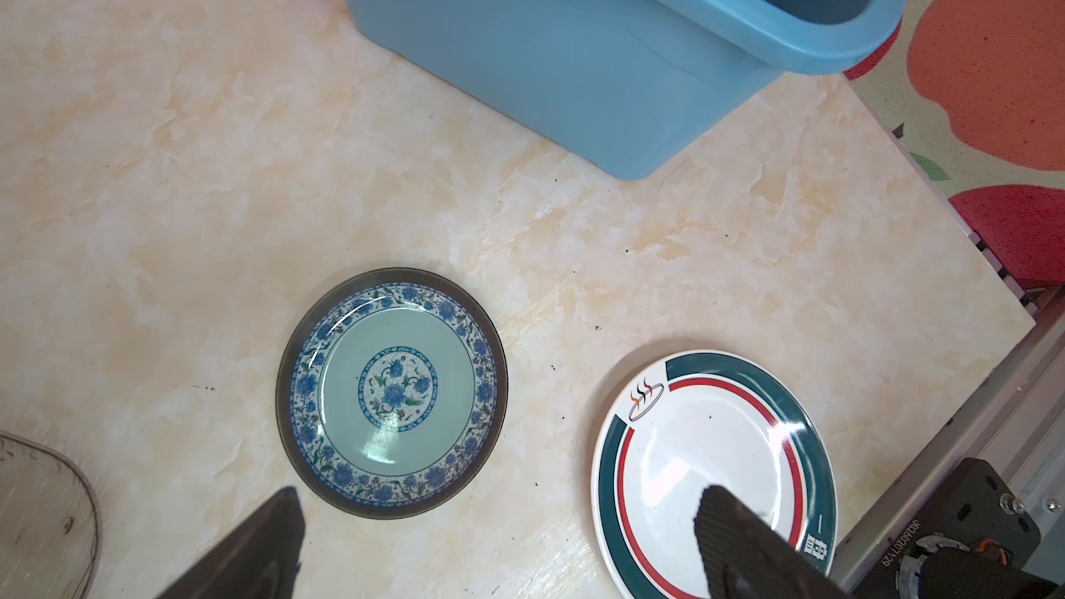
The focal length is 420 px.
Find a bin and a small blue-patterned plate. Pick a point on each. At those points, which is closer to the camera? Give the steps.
Bin: at (608, 36), depth ≈ 22.0 cm
Small blue-patterned plate: at (393, 367), depth ≈ 29.3 cm
Comparison: 22.0 < 29.3
Answer: bin
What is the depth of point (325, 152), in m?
0.323
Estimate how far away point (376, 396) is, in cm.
28.8
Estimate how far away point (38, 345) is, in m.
0.272
